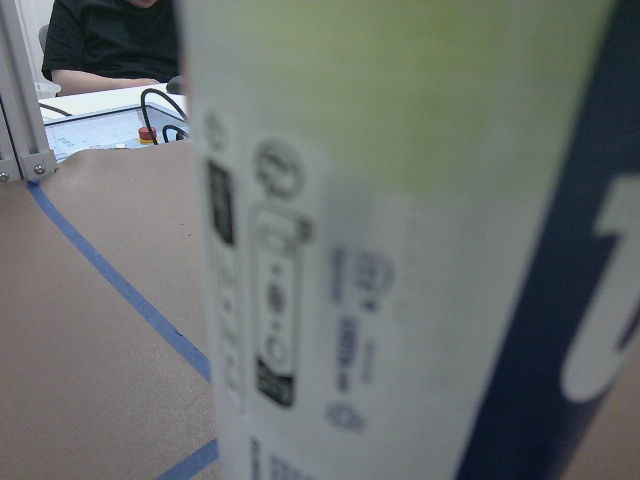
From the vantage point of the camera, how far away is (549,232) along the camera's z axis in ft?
0.22

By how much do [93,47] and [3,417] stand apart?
1517 millimetres

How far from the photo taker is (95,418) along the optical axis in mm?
239

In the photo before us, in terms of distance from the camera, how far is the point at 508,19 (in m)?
0.08

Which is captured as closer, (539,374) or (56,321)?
(539,374)

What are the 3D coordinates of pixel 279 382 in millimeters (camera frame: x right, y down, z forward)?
(-9, 30, 100)

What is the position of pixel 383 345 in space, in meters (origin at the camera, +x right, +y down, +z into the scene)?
(0.010, 0.016, 0.073)

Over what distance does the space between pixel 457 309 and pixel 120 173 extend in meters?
0.49

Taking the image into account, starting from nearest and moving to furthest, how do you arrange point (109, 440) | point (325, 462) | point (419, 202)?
point (419, 202)
point (325, 462)
point (109, 440)

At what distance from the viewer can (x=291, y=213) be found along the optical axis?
7.1 cm

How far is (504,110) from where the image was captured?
5.9 centimetres

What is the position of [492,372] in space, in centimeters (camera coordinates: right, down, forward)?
(2.8, 2.1, 7.6)

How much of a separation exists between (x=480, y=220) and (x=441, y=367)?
0.082 ft

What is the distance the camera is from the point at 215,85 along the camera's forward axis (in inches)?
2.87

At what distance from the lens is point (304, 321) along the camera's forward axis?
7.6 cm

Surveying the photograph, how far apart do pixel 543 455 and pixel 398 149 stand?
0.08m

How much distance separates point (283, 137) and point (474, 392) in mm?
51

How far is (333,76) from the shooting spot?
0.08m

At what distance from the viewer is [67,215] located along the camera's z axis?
0.41 m

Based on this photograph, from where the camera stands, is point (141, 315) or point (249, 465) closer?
point (249, 465)

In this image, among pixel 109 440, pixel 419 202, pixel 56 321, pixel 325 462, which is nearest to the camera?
pixel 419 202

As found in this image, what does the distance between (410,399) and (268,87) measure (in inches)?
2.13
